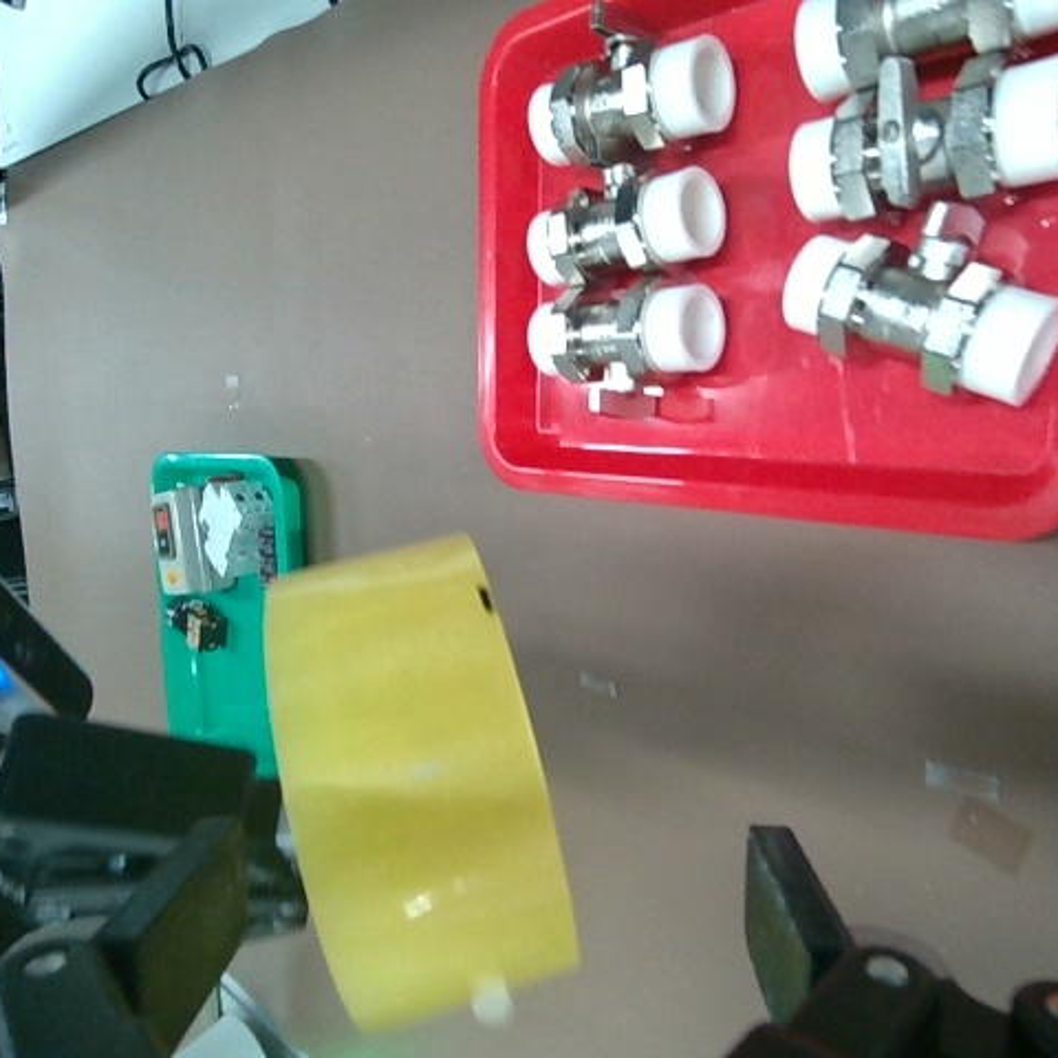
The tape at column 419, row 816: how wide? That'd be about 4.8 cm.
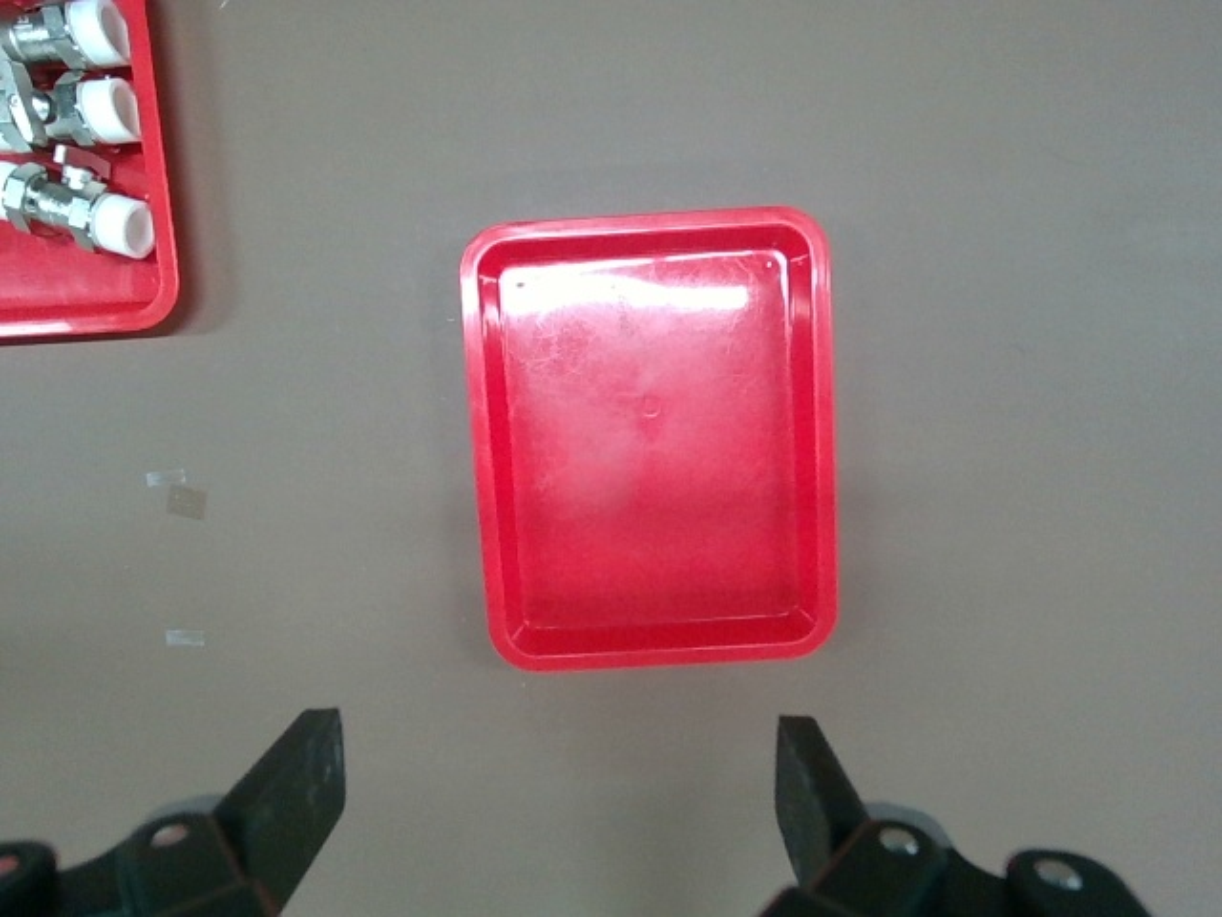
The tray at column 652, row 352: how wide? That'd be about 26.2 cm.
